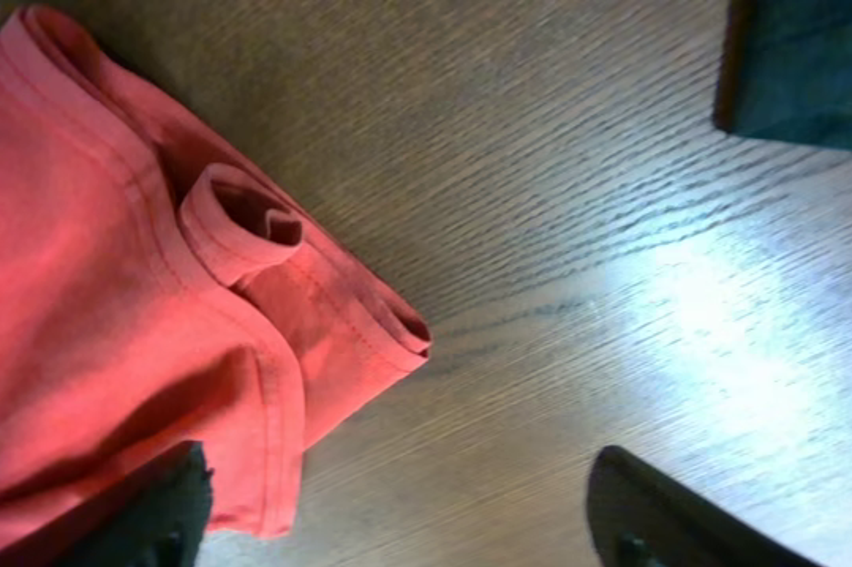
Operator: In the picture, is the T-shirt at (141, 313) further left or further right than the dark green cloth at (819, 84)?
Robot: left
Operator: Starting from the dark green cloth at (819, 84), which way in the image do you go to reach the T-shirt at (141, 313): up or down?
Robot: down
